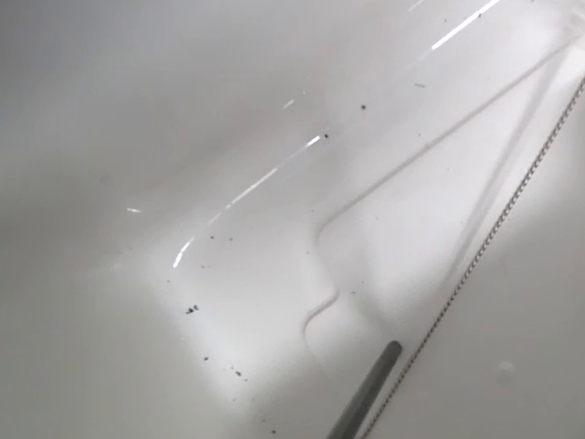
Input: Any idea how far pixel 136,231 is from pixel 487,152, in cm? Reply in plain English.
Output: Roughly 11.5 cm.
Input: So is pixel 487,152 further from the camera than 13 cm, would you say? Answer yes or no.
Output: yes
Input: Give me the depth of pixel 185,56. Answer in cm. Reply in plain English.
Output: Its depth is about 19.2 cm.
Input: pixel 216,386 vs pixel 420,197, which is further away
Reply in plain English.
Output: That would be pixel 216,386.
